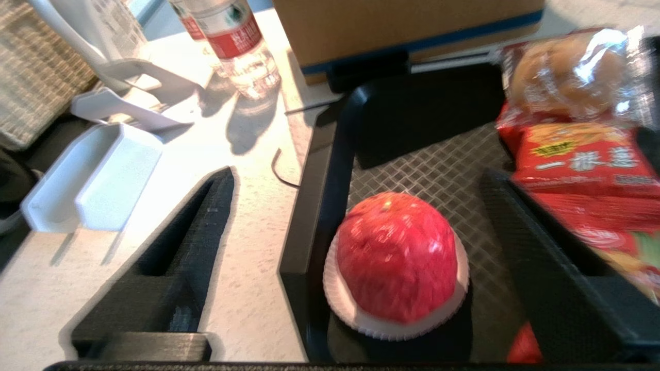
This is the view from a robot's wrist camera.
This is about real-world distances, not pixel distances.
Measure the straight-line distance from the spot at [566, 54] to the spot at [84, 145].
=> 52.3 cm.
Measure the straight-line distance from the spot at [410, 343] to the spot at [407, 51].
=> 33.0 cm.
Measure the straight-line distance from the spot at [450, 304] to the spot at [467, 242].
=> 6.4 cm.
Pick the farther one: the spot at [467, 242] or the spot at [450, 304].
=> The spot at [467, 242].
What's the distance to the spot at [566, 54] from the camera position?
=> 26.0 cm.
